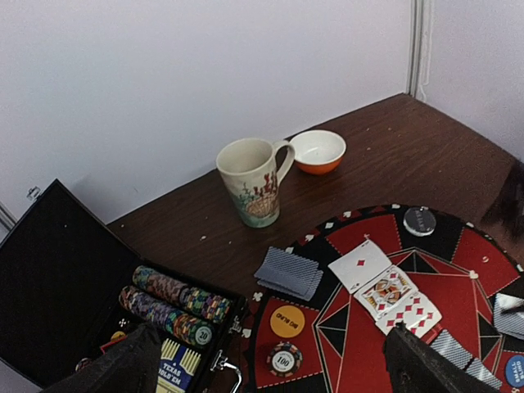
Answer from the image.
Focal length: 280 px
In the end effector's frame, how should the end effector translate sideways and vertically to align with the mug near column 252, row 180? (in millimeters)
left: 31 millimeters, down: 50 millimeters

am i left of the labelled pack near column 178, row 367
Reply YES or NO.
NO

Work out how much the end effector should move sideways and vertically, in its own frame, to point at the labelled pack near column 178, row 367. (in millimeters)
left: 127 millimeters, down: 245 millimeters

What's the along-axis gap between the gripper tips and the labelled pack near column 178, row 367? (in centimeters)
12.8 centimeters

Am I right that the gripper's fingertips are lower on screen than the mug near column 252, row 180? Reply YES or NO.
YES

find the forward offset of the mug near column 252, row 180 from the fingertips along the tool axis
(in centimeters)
31.4 centimeters

